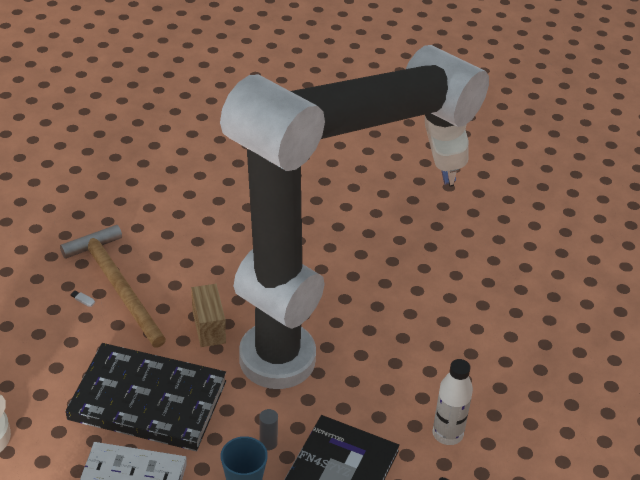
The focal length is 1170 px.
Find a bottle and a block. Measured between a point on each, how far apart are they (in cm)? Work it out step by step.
Bottle: pixel (453, 404), depth ≈ 177.4 cm
Block: pixel (208, 315), depth ≈ 194.2 cm
Gap in the image plane ≈ 40.6 cm
Depth gap = 194.2 − 177.4 = 16.8 cm
Distance = √(gap in the image plane² + depth gap²) = √(40.6² + 16.8²) = 43.9 cm
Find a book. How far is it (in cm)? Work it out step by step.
Pixel: (147, 396)
Opposite edges: (82, 380), (212, 411)
Apparent span = √((212 − 82)² + (411 − 380)²) = 134 px
Real span ≈ 21.9 cm
Distance from the camera = focal length × real span / apparent span = 1170 × 21.9 / 134 = 191.2 cm
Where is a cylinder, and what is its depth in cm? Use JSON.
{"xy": [268, 428], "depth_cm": 178.4}
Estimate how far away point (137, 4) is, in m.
2.725
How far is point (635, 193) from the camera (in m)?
2.304
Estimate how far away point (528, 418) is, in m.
1.887
